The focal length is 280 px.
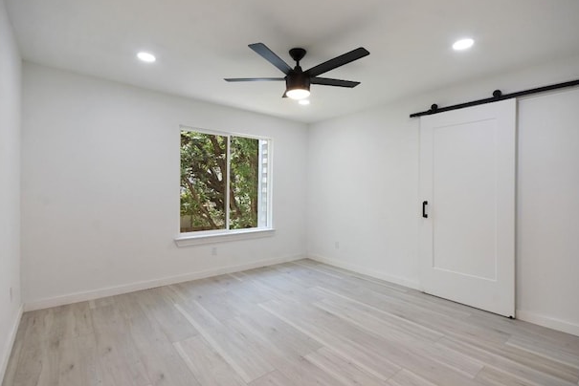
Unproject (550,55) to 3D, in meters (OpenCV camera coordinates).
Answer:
(2.45, -1.29, 2.69)

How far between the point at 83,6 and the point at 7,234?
6.01ft

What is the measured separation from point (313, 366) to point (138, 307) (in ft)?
6.82

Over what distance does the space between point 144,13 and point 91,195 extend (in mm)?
2175

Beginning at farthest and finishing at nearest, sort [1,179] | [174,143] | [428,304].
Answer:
[174,143] > [428,304] > [1,179]

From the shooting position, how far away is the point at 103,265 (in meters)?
3.34

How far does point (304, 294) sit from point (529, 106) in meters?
3.19

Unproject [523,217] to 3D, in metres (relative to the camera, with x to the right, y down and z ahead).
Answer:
(2.42, 0.25, 2.96)

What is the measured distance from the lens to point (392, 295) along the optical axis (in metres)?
3.55

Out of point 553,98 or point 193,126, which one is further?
point 193,126

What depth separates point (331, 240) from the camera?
16.4 ft

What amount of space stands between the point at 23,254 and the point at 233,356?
8.17ft

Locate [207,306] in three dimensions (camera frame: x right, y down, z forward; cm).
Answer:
(-92, 126, 313)

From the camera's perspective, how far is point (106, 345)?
2.32 meters

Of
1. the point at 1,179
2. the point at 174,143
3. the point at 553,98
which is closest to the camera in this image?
the point at 1,179

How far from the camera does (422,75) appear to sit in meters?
3.13

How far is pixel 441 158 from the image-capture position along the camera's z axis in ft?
11.6

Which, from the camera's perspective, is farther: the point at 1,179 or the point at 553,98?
the point at 553,98

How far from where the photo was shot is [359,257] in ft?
14.9

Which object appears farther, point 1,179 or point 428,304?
point 428,304

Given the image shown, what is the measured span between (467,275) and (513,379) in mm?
1417

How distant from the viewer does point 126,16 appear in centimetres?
211

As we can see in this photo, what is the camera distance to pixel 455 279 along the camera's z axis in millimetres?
3392
